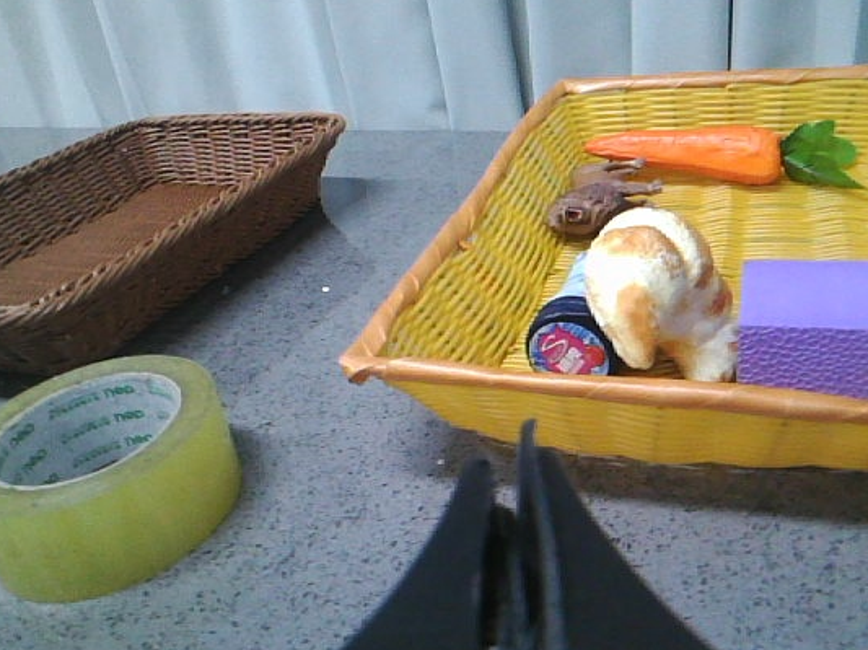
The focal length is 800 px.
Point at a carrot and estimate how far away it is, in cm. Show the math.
Location: (740, 153)
Edge pixels: (585, 145), (855, 154)
Span in pixels = sqrt((855 - 585)^2 + (154 - 145)^2) = 270 px
Real span: about 19.1 cm
Depth = focal length * real span / span in pixels = 800 * 19.1 / 270 = 56.6 cm
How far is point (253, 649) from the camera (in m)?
0.300
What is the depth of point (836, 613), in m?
0.286
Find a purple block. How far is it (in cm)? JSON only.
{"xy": [819, 325], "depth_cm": 31.9}
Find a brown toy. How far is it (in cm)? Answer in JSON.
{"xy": [595, 201], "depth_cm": 52.5}
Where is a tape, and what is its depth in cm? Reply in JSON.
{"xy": [129, 479], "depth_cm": 31.8}
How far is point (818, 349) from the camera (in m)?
0.321
